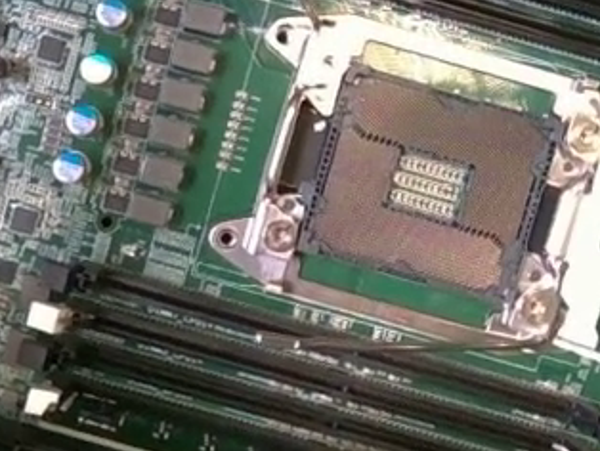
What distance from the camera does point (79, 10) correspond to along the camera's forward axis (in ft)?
0.638

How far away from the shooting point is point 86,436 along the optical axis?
0.171 meters

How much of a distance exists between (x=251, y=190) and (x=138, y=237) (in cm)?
3.3

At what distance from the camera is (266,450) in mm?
207

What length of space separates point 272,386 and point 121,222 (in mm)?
61

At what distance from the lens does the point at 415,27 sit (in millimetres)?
206

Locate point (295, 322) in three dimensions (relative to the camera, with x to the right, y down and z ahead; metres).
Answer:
(-0.002, 0.026, 0.206)

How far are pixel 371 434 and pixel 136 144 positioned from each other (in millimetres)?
101

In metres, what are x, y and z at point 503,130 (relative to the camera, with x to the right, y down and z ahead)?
(0.053, -0.025, 0.208)

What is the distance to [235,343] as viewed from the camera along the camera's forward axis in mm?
205

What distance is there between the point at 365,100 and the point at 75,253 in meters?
0.088

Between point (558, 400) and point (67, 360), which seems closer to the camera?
point (67, 360)

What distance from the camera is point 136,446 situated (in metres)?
0.173

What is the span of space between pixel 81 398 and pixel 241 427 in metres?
0.044

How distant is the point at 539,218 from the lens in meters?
0.212

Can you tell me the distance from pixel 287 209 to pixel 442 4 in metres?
0.067

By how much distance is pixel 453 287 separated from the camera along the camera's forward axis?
8.25 inches

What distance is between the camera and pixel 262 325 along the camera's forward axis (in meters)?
0.201

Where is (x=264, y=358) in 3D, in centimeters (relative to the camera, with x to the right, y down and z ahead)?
(-1.0, 3.5, 20.4)
